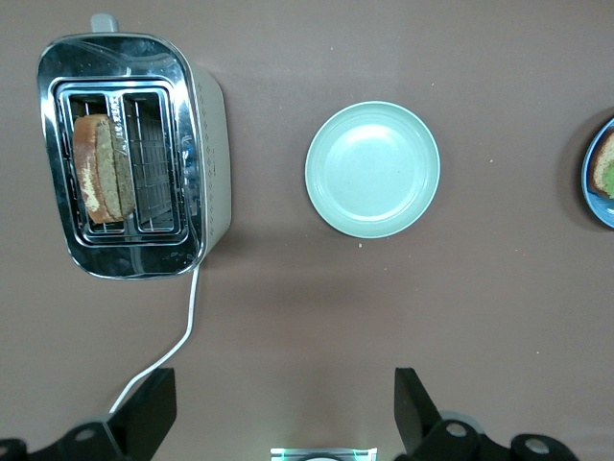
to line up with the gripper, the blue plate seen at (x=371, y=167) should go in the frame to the left.
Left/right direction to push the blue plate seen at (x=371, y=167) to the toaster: left.
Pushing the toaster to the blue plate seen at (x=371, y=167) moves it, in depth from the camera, farther
